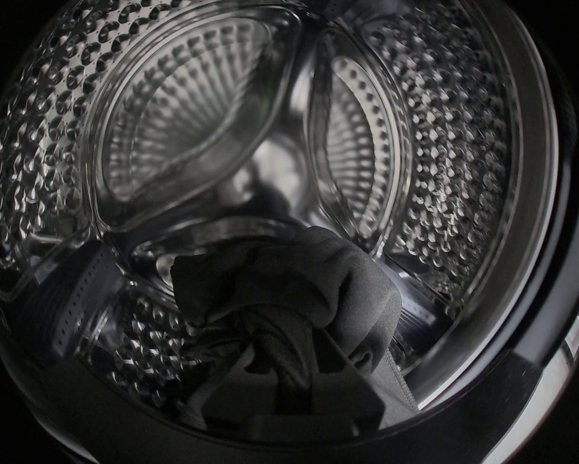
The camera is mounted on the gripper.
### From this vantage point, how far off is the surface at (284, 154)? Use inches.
6.2 in.

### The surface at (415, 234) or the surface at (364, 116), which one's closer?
The surface at (364, 116).

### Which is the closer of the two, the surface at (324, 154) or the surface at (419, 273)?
The surface at (324, 154).

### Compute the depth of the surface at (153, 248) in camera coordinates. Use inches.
6.9 in.

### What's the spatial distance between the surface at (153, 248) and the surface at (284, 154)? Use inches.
8.4 in.

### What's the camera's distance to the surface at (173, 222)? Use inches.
6.4 in.

